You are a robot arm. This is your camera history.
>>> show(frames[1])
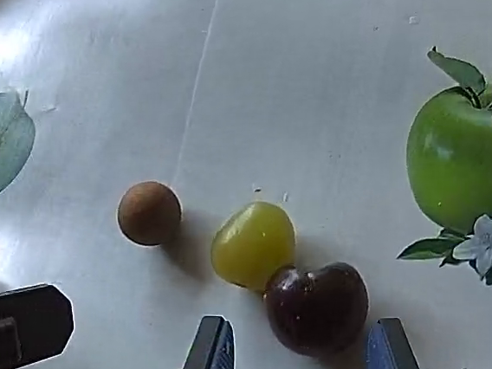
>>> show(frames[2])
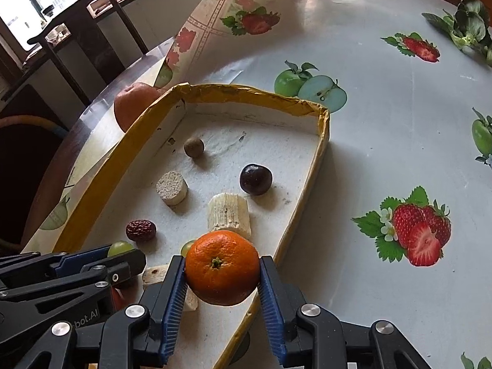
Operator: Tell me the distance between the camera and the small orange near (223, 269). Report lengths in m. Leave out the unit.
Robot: 0.101
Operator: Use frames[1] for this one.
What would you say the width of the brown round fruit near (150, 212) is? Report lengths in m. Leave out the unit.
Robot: 0.022
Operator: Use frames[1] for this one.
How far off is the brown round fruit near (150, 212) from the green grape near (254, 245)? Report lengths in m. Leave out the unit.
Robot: 0.039
